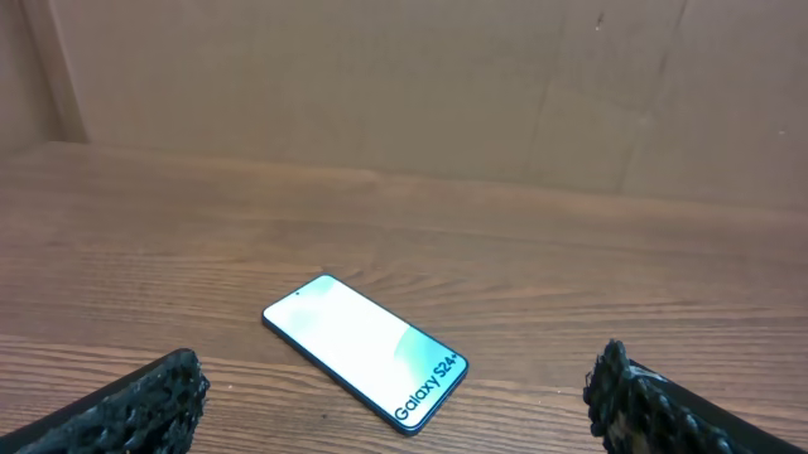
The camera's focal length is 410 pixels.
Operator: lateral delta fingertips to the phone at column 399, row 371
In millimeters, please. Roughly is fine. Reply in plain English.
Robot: Close to 4 mm left.
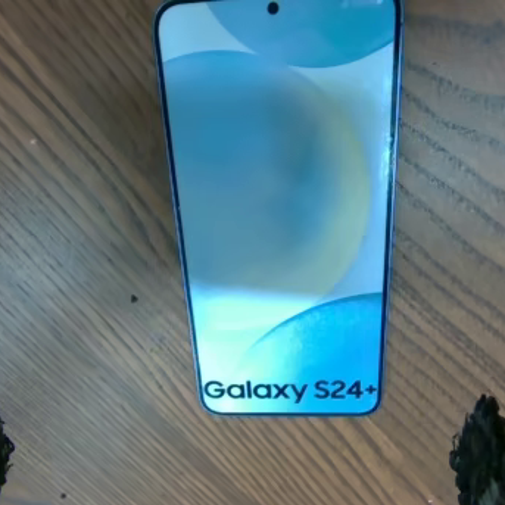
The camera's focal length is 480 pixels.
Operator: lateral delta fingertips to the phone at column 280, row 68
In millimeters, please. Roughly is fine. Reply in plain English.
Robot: Close to 13 mm right.
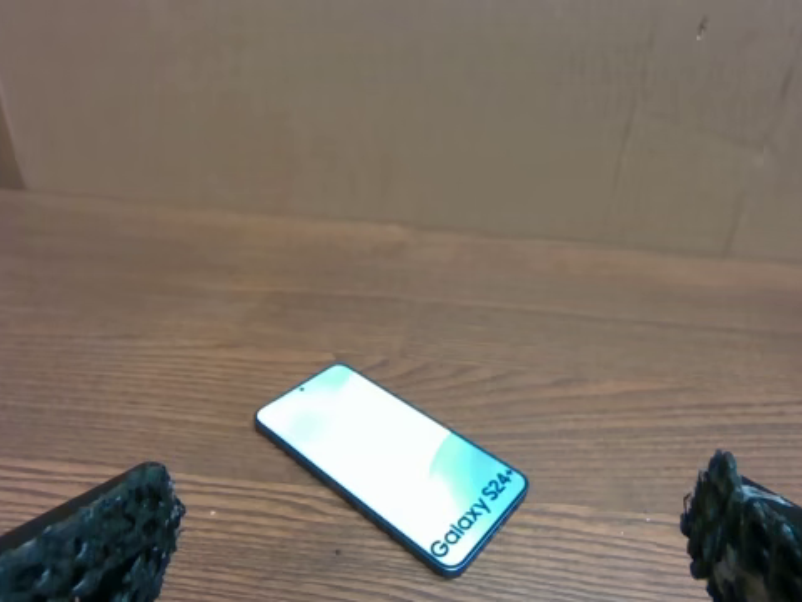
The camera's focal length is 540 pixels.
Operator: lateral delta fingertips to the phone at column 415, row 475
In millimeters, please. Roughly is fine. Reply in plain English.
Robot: Close to 16 mm left.
